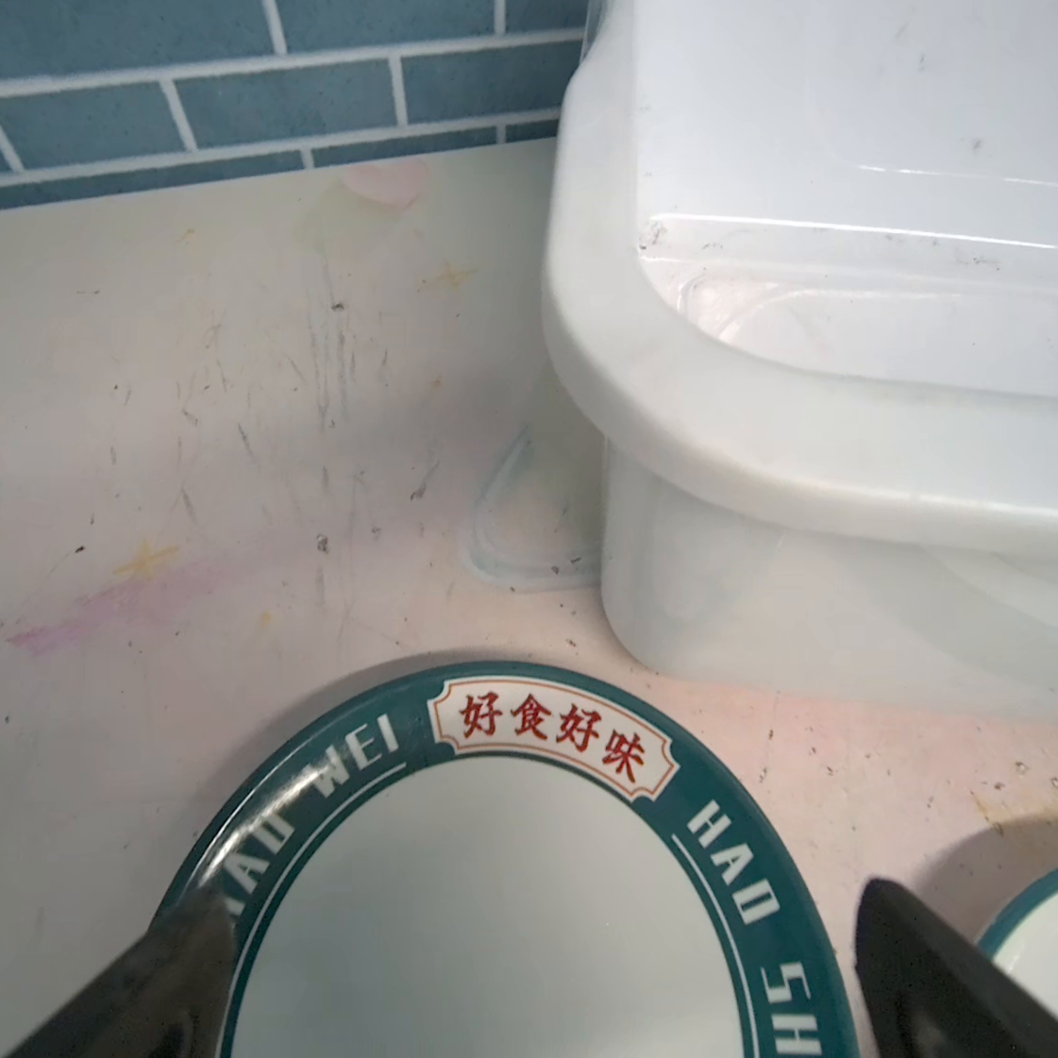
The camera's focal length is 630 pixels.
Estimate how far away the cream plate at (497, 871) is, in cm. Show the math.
True size: about 16.5 cm
Opposite edges: (189, 860), (790, 860)
Size in the image = 790 - 189 = 601 px
Distance = focal length * true size / size in the image = 630 * 16.5 / 601 = 17.3 cm
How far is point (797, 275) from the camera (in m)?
0.34
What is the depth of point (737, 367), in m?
0.09
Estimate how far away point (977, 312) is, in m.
0.33
